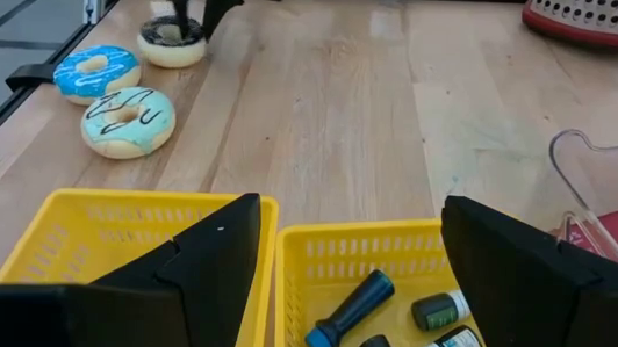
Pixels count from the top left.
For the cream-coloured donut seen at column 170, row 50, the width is 7.6 cm.
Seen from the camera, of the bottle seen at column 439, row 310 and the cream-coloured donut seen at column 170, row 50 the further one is the cream-coloured donut.
